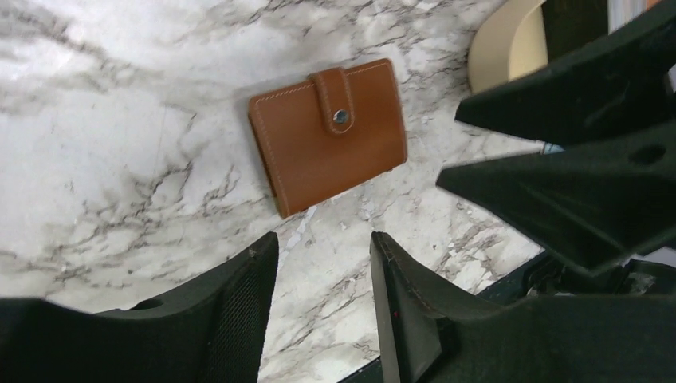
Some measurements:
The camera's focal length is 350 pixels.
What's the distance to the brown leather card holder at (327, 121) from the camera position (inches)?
About 8.3 inches from the camera.
